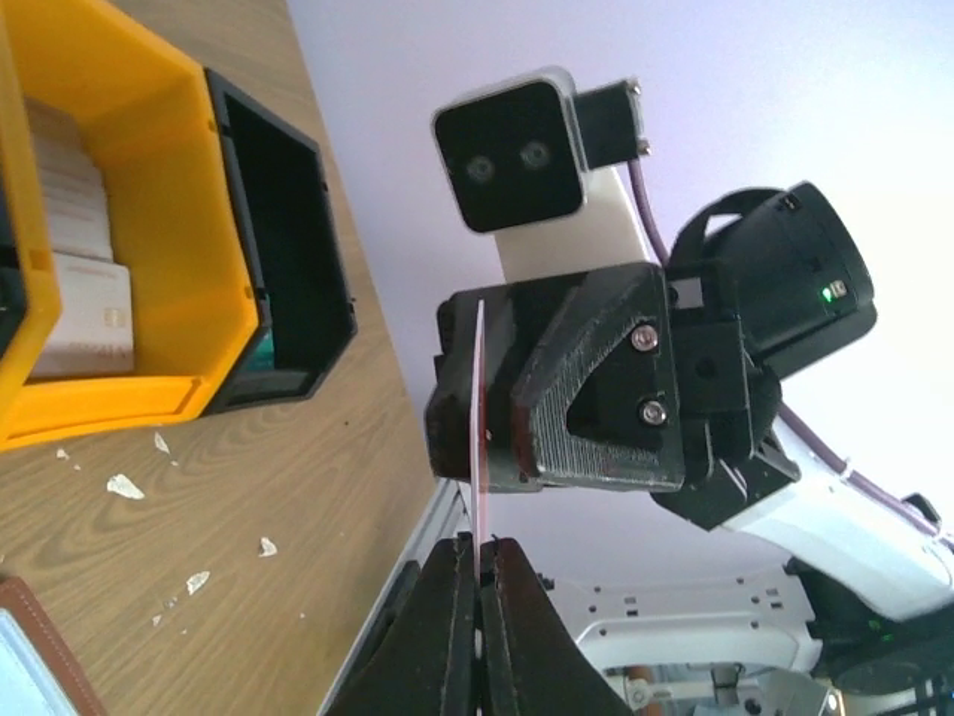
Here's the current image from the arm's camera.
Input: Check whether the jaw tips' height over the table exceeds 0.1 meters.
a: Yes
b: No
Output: a
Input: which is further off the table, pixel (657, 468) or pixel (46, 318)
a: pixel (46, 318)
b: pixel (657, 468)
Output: b
